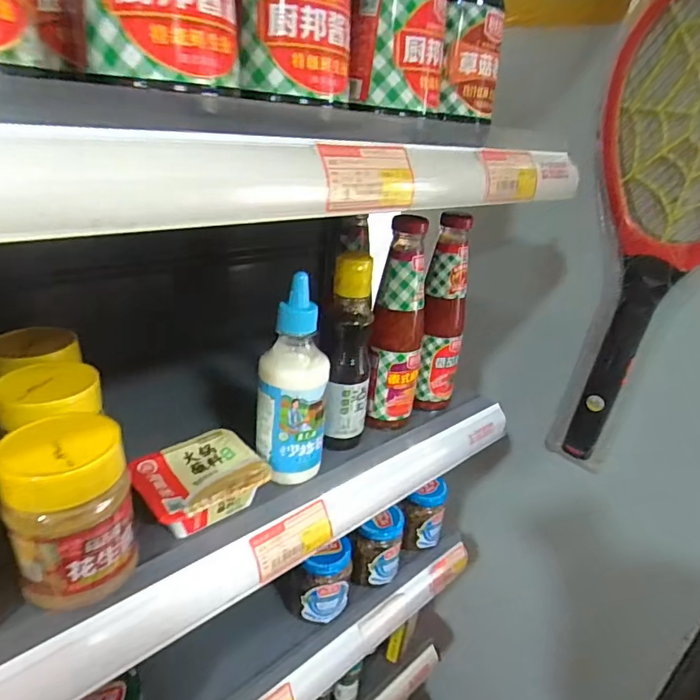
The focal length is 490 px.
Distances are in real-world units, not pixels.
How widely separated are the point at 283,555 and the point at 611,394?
17.98 inches

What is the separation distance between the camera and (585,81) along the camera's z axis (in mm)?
591

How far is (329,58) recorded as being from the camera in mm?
282

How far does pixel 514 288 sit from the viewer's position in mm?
738

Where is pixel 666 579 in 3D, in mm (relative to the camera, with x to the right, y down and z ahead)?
(431, 312, 669)

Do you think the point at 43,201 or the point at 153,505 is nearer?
the point at 43,201

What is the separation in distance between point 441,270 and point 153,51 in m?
0.326

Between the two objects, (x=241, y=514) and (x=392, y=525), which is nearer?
(x=241, y=514)

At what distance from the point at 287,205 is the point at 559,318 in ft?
1.699

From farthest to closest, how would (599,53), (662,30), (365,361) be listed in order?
(599,53)
(662,30)
(365,361)

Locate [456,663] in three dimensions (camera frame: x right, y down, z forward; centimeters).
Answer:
(21.8, 64.0, 100.2)

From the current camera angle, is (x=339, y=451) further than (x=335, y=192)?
Yes

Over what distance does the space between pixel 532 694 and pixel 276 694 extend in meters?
0.628

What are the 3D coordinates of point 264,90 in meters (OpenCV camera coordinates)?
(-0.048, -0.147, 0.278)

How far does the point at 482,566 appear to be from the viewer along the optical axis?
901mm

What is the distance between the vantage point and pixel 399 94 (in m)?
0.331

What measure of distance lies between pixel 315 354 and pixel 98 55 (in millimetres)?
242

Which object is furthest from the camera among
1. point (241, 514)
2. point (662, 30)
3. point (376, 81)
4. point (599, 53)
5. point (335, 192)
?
point (599, 53)

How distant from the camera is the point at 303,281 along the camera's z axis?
0.372 metres

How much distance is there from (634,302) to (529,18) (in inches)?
15.06

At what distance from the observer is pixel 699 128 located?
50.8 centimetres

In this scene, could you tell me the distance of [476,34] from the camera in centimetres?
37.9

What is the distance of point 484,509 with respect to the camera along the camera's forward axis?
0.872 meters
